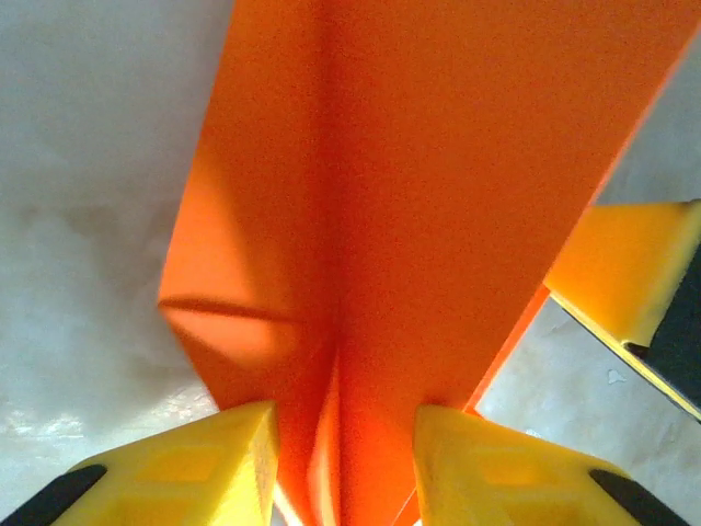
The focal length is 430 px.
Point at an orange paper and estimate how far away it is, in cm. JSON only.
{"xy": [402, 158], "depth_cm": 9.0}
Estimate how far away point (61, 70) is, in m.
0.080
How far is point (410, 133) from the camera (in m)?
0.088
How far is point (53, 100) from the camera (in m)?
0.081
